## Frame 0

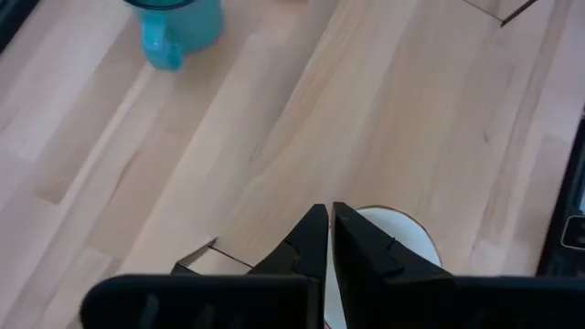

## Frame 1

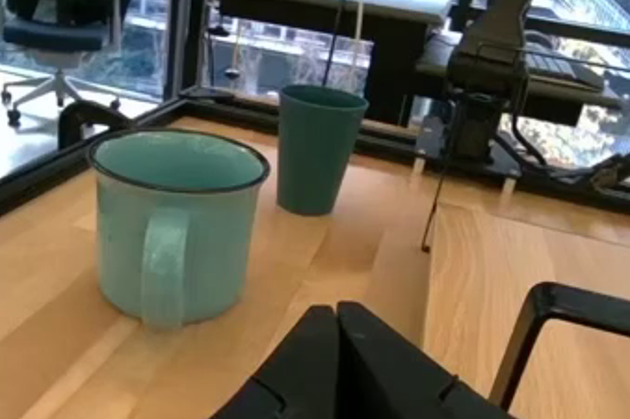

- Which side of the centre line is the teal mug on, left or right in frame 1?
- Left.
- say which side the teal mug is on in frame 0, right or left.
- Left.
